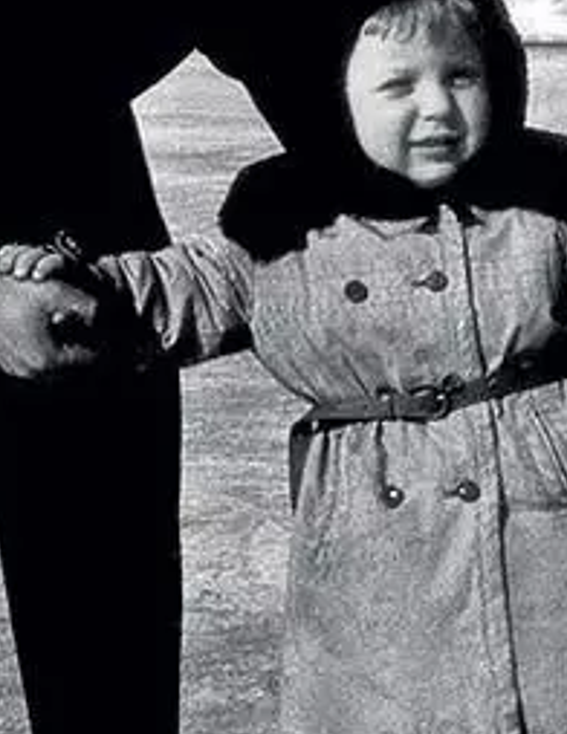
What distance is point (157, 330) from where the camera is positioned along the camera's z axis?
2553 millimetres

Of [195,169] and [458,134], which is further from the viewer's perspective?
[195,169]

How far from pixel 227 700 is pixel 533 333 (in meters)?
1.65

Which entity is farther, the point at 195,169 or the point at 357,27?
the point at 195,169

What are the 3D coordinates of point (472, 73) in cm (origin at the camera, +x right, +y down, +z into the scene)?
(18, -27, 248)

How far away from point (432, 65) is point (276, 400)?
3.86 meters

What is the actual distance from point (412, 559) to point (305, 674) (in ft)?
0.56

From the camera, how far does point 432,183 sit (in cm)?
248

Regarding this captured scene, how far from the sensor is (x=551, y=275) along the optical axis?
2472 millimetres

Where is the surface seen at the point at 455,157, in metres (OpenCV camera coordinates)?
(0.16, -0.20, 2.48)

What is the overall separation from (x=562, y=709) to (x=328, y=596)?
25cm

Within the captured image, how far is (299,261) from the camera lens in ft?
8.38

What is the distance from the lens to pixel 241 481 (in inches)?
213

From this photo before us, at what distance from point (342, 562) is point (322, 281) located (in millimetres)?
268

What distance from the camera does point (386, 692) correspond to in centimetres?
248

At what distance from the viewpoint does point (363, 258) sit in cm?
252

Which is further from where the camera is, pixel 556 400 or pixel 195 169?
pixel 195 169

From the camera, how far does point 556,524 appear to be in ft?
8.02

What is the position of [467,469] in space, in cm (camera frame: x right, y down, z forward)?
(17, 10, 246)

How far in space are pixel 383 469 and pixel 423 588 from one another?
0.12 m

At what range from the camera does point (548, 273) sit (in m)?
2.47
